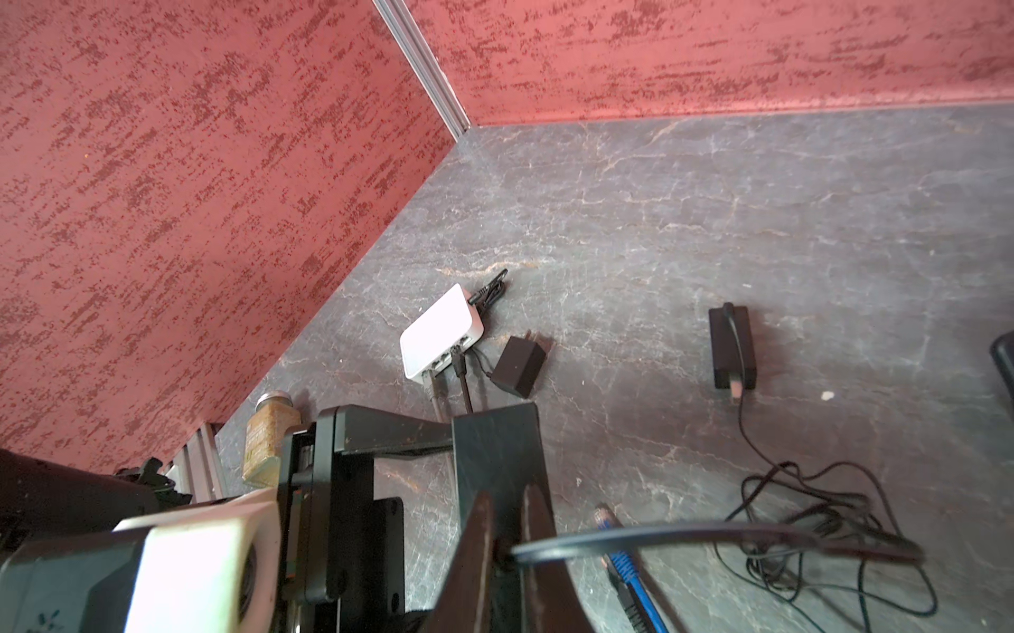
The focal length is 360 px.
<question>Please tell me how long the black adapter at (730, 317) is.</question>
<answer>4.9 centimeters</answer>
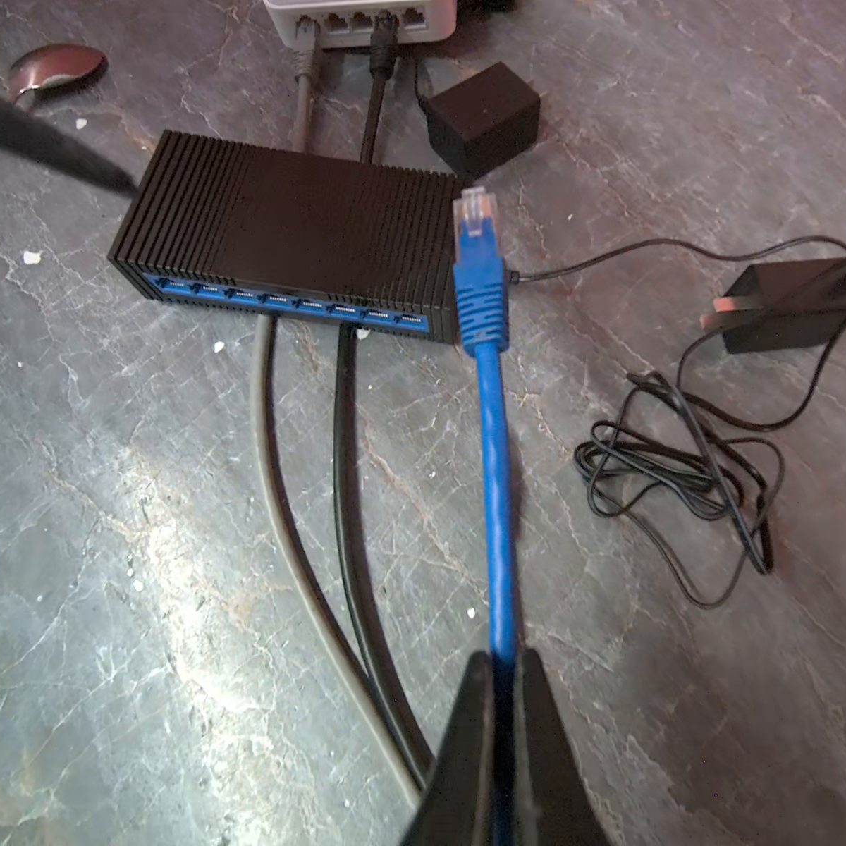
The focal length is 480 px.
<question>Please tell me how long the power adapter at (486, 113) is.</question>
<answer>5.9 centimeters</answer>
